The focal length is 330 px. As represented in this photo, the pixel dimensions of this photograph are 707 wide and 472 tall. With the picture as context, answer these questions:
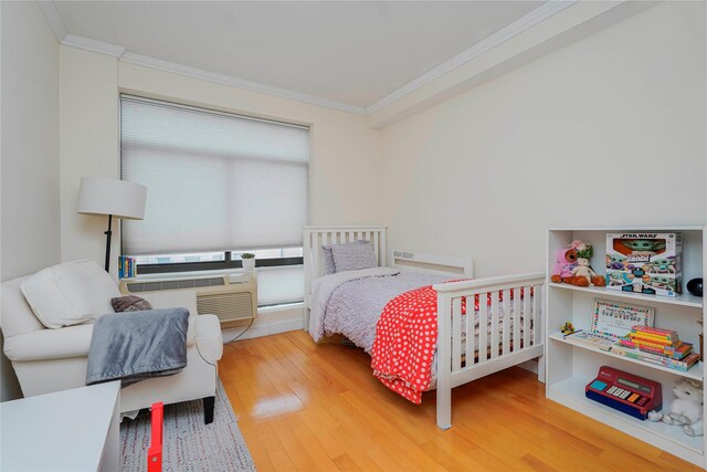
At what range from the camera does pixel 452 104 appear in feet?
9.82

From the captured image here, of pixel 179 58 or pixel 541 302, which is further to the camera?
pixel 179 58

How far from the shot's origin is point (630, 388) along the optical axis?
182 cm

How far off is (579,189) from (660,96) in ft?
1.98

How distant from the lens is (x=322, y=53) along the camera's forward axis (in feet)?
8.71

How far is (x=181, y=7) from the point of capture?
2100 mm

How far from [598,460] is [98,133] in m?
3.69

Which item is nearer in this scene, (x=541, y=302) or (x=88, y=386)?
(x=88, y=386)

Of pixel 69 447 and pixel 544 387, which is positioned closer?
pixel 69 447

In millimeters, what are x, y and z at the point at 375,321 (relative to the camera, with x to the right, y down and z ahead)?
(139, 547, 2127)

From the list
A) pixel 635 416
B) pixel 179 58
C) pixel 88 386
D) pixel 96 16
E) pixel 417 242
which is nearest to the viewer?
pixel 88 386

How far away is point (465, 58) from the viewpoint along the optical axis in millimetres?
2613

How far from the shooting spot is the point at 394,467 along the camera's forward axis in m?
1.47

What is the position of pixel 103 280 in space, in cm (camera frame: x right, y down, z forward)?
(-156, 27, 205)

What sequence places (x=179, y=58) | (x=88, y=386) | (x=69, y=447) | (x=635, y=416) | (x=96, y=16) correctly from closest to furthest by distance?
(x=69, y=447) < (x=88, y=386) < (x=635, y=416) < (x=96, y=16) < (x=179, y=58)

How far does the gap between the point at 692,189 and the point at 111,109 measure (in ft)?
12.4

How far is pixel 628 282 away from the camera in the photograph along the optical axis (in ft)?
5.80

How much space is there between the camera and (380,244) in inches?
151

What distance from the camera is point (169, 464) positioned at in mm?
1480

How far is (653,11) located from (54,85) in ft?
12.3

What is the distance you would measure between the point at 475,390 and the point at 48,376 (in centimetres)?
229

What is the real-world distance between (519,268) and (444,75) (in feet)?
5.63

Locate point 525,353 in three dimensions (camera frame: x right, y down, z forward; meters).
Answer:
(1.11, 0.76, 2.14)
